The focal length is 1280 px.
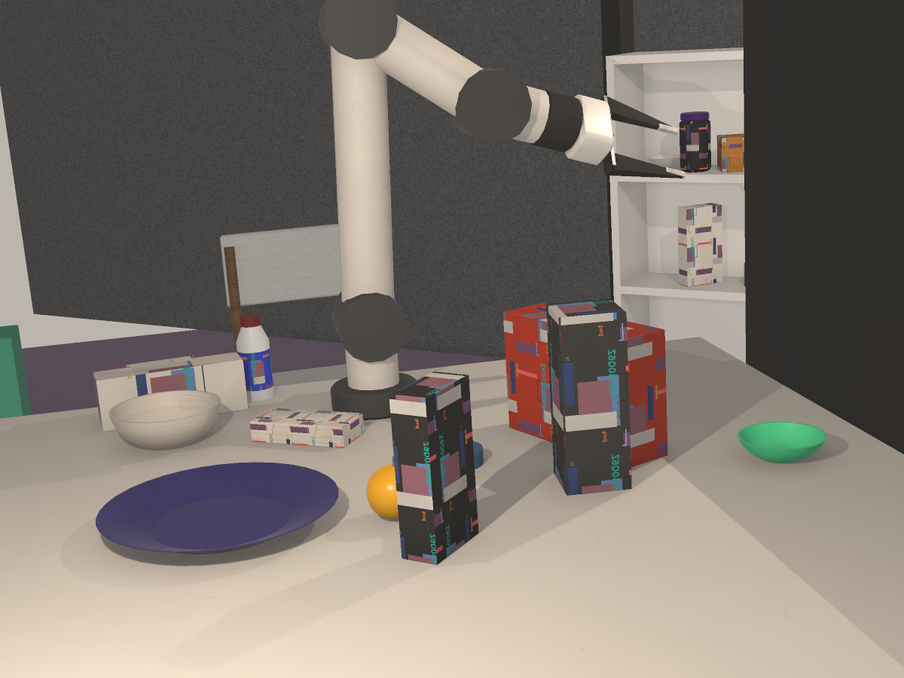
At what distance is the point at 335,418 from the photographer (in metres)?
1.626

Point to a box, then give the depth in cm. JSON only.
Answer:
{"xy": [589, 395], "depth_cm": 136.8}

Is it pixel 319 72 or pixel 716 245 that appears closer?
pixel 716 245

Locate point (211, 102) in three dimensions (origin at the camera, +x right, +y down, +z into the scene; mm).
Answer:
(-1077, -1060, 5746)

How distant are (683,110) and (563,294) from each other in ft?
7.325

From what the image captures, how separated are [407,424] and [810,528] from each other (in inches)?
16.23

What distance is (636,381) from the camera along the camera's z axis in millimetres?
1447

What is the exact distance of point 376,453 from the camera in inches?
61.72

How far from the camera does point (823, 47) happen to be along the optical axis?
66.76 inches

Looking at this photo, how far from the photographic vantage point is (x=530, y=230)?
505.4cm

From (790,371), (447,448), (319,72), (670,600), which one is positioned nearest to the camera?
(670,600)

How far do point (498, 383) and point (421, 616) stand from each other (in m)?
0.730

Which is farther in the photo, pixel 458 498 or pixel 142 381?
pixel 142 381

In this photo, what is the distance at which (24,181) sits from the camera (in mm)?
6513

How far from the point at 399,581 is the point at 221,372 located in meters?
0.643

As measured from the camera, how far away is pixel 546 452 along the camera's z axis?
1.533 metres

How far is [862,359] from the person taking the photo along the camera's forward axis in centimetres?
168.4

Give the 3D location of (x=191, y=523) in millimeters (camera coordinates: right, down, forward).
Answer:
(-278, 197, 1373)
